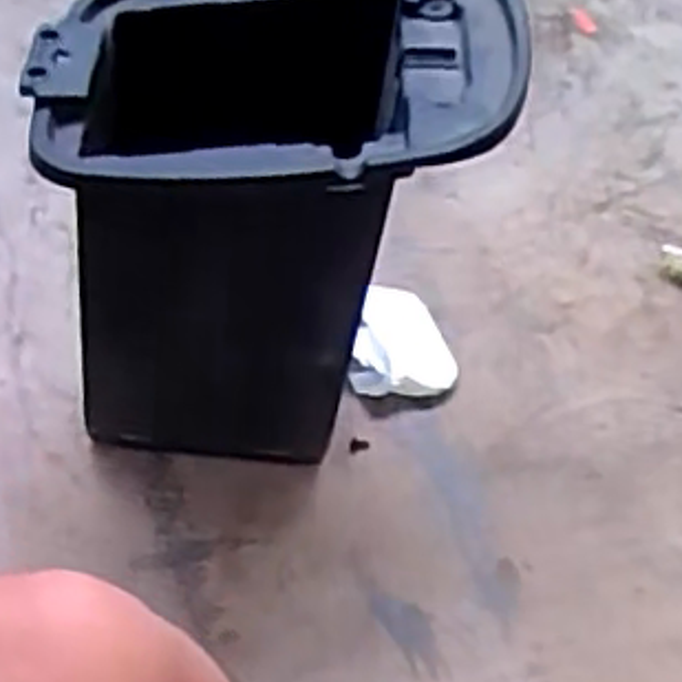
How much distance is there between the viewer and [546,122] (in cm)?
122.8

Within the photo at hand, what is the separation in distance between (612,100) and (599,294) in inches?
10.33

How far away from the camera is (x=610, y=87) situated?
1.279 metres

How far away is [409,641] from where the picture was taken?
85.7 centimetres

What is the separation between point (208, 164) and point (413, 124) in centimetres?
11.8

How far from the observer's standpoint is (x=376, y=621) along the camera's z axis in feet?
2.840

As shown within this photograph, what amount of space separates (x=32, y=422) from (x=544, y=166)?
0.550 meters

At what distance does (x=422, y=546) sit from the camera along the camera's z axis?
911 mm

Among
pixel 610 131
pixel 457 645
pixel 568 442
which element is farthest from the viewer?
pixel 610 131

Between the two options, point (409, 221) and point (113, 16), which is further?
point (409, 221)

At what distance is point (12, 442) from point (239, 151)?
0.341 m

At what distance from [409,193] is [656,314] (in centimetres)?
24.4

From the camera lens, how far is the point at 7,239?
3.448ft

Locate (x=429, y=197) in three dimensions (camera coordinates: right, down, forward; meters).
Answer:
(0.081, -0.132, 1.135)

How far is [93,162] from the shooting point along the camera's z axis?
0.698 m

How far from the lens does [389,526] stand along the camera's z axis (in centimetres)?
91.7

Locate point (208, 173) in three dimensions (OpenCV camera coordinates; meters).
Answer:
(-0.074, -0.094, 0.689)

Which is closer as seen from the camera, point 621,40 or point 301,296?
point 301,296

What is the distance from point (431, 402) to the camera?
99.4 centimetres

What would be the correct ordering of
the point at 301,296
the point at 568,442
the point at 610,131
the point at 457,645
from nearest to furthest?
the point at 301,296 → the point at 457,645 → the point at 568,442 → the point at 610,131

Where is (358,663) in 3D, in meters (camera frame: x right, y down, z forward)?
(0.012, 0.219, 0.843)

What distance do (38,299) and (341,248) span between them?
1.250 ft
